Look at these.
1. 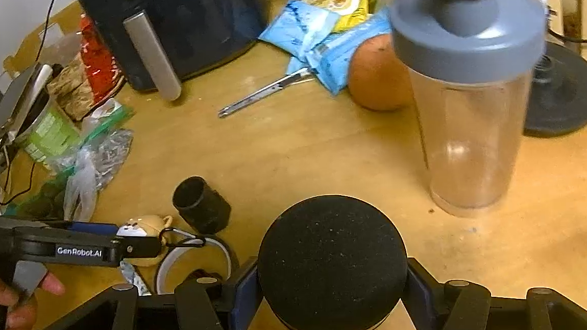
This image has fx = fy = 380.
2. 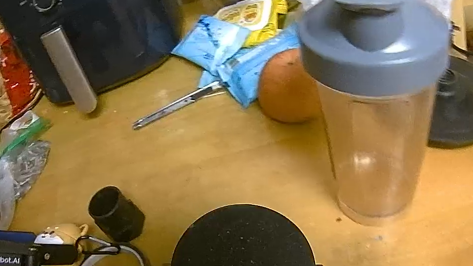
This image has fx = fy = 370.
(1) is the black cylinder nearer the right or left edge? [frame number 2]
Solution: Left.
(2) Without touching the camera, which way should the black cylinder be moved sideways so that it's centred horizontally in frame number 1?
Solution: Right.
